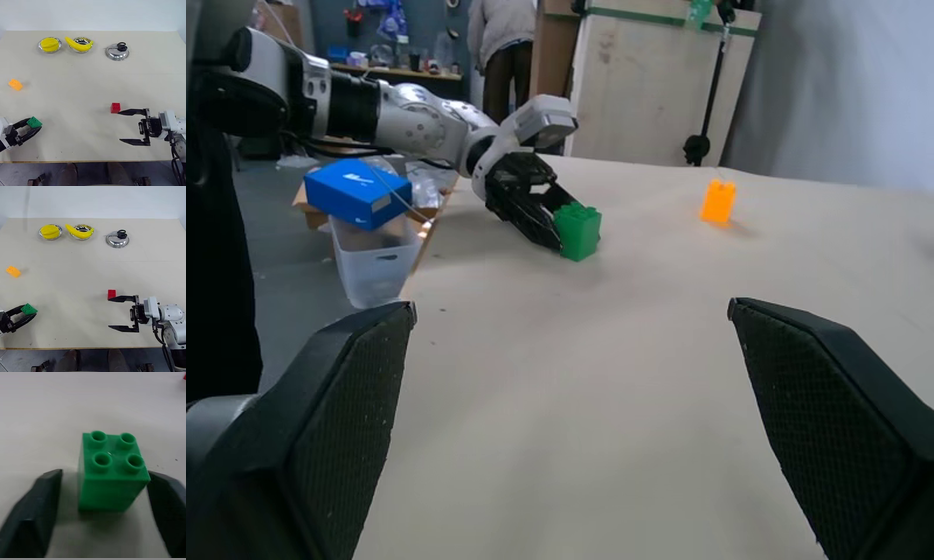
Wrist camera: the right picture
The range from the camera to the spot at (717, 44) is 47.8 inches.
The camera is separated from the spot at (564, 335) by 11.8 inches.
The z-distance from the camera to the spot at (594, 331) is 12.1 inches.
